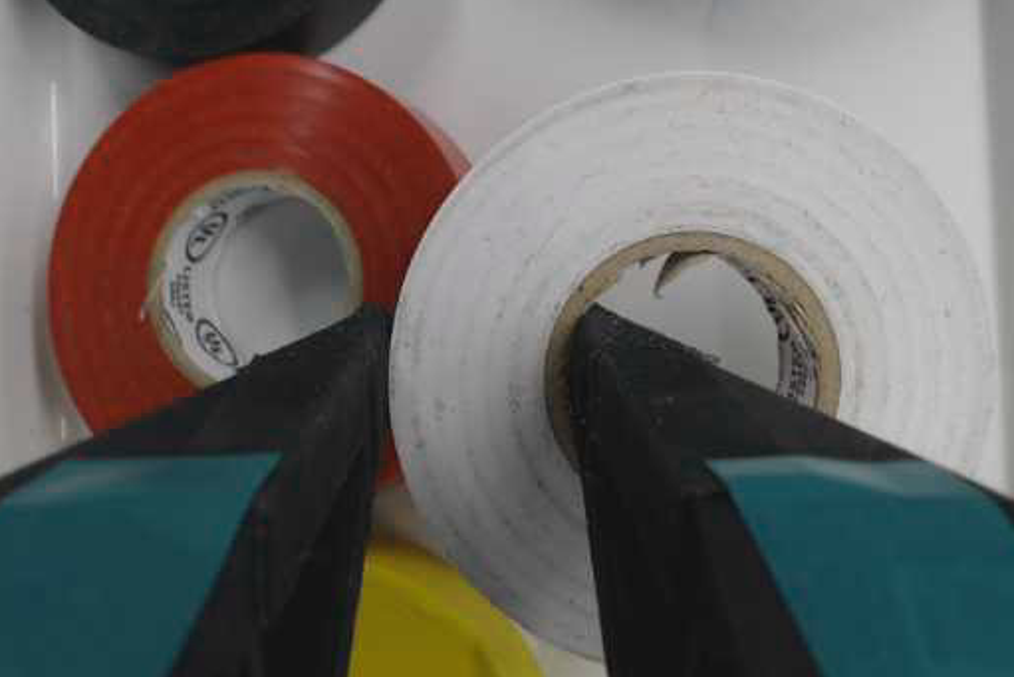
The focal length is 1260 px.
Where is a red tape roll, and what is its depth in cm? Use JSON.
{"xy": [241, 132], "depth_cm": 19.7}
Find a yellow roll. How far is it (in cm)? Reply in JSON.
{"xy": [439, 658], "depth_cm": 19.0}
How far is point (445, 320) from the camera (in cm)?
14.2
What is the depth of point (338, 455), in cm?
12.7
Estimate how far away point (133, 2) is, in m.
0.202
